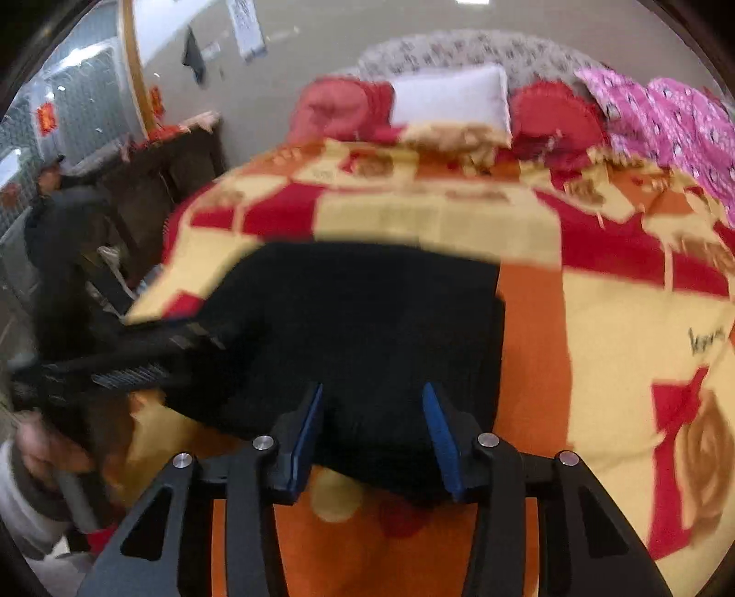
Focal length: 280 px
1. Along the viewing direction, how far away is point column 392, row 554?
106 millimetres
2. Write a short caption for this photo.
A folded piece of cloth lies on a bed with a colourful patterned blanket, in front of an open gripper.
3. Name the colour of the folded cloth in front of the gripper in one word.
Black
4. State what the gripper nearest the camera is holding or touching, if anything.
The gripper's jaws are open and not gripping anything, with their tips by the near edge of the folded cloth.
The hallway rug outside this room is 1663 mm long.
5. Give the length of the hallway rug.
The hallway rug is 1663 mm long.
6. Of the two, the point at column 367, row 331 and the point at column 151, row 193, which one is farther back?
the point at column 151, row 193
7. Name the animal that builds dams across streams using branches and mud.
The beaver builds dams across streams using branches and mud.
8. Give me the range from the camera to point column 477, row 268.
148 millimetres
